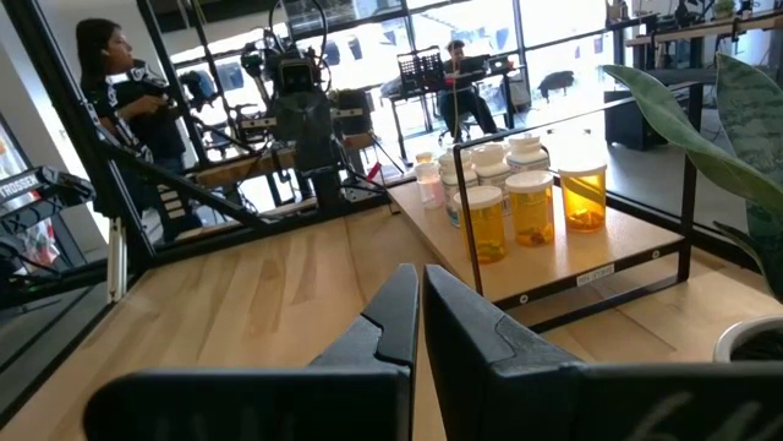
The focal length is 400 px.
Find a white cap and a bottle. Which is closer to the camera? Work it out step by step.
White cap: pixel (529, 181), depth ≈ 36.6 cm
Bottle: pixel (444, 181), depth ≈ 45.6 cm
Compare the depths: 36.6 < 45.6
Answer: white cap
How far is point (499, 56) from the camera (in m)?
3.54
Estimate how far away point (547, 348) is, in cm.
6.3
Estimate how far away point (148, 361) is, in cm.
44.1
